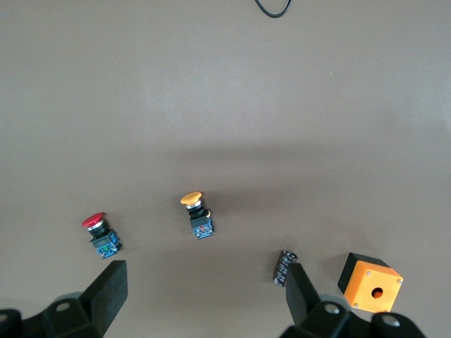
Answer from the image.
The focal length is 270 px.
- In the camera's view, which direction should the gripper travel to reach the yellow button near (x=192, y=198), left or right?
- Left.
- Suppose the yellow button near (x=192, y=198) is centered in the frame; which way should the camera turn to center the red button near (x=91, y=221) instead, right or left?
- Left.
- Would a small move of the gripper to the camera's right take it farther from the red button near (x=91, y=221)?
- Yes.
